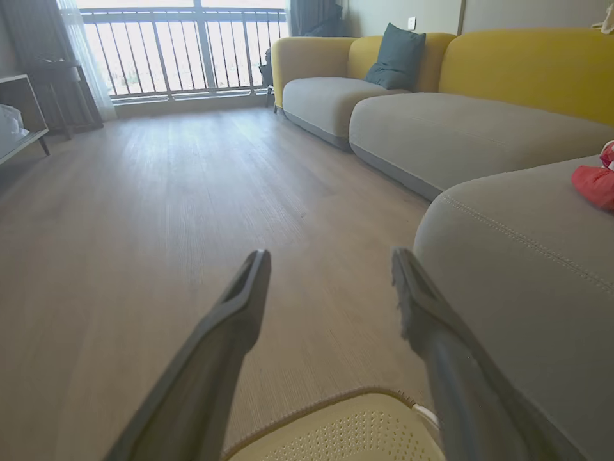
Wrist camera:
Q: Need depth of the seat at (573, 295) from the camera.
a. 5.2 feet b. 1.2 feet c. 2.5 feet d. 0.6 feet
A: b
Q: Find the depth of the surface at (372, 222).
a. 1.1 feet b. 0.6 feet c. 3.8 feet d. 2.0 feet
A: c
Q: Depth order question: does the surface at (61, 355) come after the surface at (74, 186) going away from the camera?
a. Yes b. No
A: b
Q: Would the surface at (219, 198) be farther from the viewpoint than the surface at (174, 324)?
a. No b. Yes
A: b
